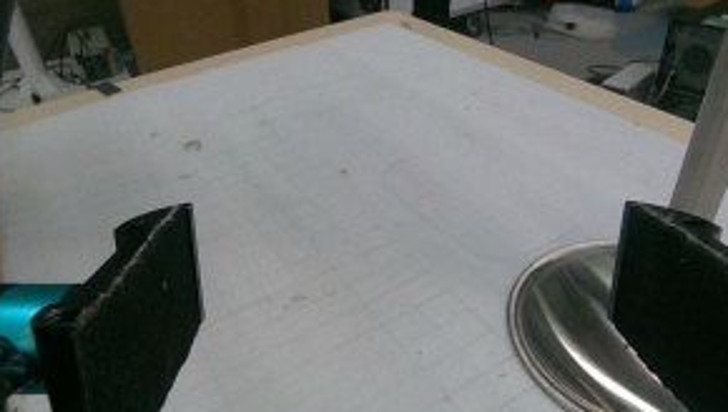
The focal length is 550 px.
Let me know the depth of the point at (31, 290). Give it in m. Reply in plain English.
Estimated at 0.073m.
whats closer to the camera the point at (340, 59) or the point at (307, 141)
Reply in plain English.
The point at (307, 141) is the nearer one.
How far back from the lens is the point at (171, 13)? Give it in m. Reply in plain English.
About 1.960m.
